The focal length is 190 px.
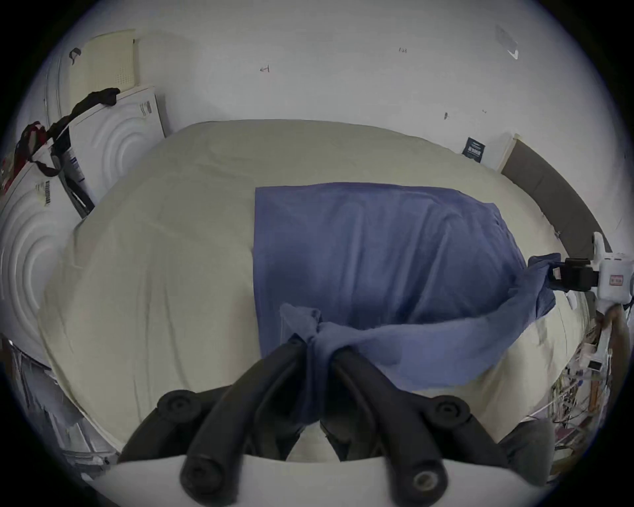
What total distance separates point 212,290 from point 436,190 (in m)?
0.484

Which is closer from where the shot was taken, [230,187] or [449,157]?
[230,187]

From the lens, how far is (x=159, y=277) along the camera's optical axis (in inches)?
7.84

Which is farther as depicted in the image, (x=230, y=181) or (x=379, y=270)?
(x=230, y=181)

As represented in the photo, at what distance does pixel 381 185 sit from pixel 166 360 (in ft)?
1.488

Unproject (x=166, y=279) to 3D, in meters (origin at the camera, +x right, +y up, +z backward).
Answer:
(-0.204, -0.035, -0.199)

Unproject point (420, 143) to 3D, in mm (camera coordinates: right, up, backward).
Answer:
(489, 528, -700)

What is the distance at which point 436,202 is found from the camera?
1.120ft

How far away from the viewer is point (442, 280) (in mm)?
226

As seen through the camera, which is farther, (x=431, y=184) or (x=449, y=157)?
(x=449, y=157)

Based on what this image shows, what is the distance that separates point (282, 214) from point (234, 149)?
0.340 meters

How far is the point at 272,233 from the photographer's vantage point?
0.254 metres

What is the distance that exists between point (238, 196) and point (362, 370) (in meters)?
0.322

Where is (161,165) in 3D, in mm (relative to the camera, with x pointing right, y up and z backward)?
(-467, 266, -392)

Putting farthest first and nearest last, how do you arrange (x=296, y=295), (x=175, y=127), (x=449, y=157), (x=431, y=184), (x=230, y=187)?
(x=175, y=127) → (x=449, y=157) → (x=431, y=184) → (x=230, y=187) → (x=296, y=295)

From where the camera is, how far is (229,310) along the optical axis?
0.617 ft

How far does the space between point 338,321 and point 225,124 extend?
36.54 inches

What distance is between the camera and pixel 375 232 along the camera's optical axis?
269 mm

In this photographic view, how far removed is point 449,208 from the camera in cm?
33.5

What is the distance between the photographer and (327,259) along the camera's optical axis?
23.4cm

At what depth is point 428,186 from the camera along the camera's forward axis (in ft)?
1.252

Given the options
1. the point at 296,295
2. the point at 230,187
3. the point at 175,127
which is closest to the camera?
the point at 296,295

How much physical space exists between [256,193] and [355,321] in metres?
0.257
